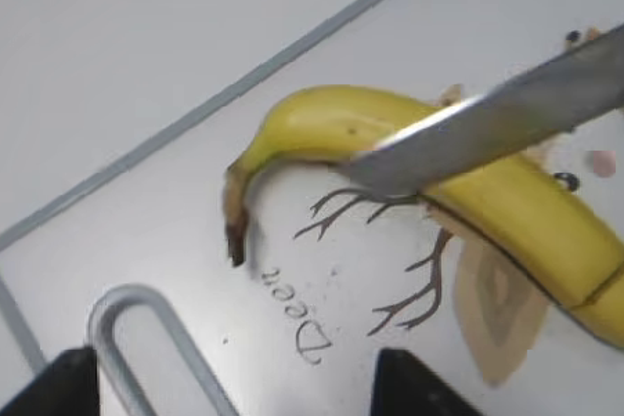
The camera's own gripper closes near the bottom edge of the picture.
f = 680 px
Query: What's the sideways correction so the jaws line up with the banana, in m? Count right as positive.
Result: +0.110
